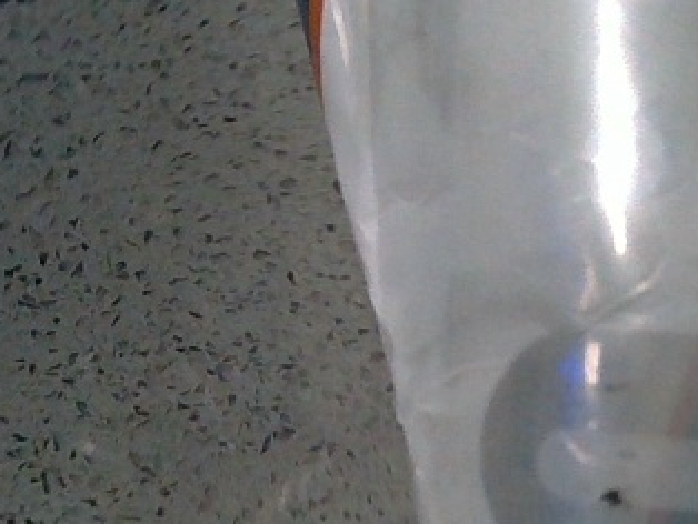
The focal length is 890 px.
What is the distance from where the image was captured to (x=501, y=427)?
0.061 m

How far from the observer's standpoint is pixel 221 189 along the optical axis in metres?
0.185

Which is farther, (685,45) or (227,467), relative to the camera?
(227,467)

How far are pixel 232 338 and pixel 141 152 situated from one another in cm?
4.1

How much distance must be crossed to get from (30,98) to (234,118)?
3.8 centimetres

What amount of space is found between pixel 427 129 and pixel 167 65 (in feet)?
0.429

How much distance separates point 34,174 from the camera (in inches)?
6.99

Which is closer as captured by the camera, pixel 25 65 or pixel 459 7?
pixel 459 7

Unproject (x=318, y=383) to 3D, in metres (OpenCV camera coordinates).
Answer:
(-0.006, 0.025, 0.185)

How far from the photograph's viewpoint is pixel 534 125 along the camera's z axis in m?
0.062

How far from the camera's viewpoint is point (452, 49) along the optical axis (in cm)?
6.5

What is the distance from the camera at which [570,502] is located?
0.191 feet

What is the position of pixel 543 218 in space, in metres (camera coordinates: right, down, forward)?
(0.014, -0.003, 0.061)

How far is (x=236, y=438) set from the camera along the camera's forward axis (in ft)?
0.588

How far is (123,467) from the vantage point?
0.173 metres

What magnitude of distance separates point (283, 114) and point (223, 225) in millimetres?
27

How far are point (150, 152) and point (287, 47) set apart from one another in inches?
1.45

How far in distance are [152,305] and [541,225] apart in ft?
0.424

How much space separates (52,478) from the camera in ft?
0.558

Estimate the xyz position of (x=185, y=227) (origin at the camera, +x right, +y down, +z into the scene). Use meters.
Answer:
(-0.032, -0.007, 0.183)

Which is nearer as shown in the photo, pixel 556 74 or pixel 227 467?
pixel 556 74
